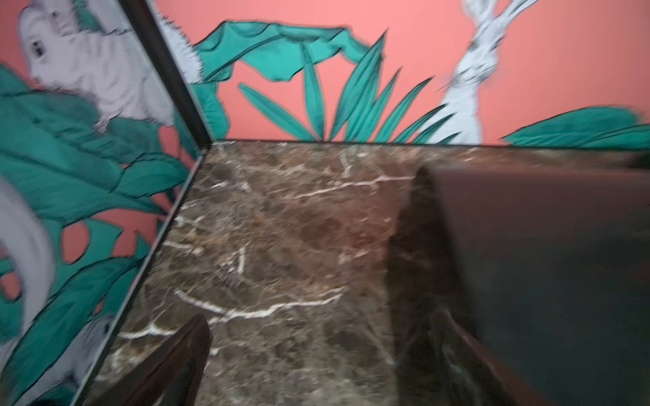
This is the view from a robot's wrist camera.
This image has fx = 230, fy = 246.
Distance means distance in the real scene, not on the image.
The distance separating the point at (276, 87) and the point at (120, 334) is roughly 42.4 cm.
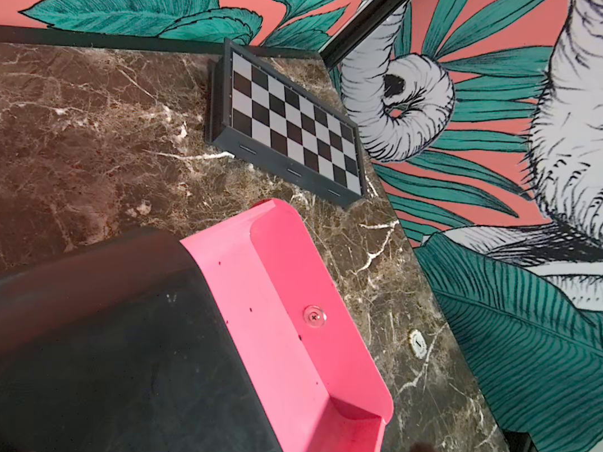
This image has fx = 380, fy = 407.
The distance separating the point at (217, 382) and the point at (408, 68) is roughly 70.2 cm.
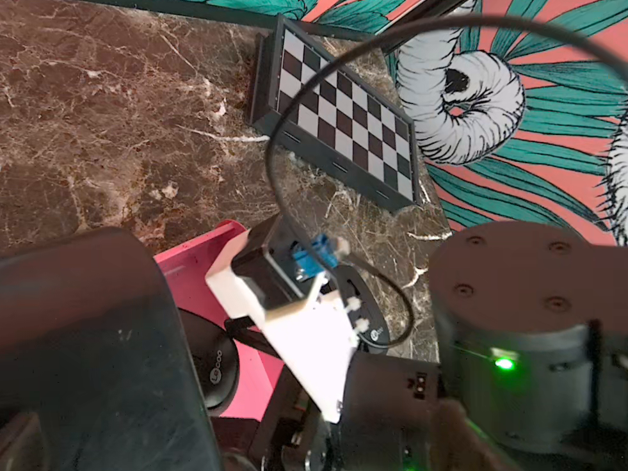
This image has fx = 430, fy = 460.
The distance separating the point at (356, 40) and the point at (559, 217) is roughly 38.1 cm.
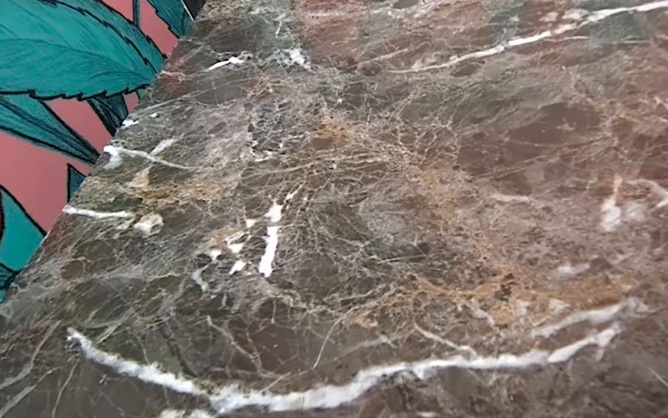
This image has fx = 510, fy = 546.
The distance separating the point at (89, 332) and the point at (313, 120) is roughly 13.8 cm.
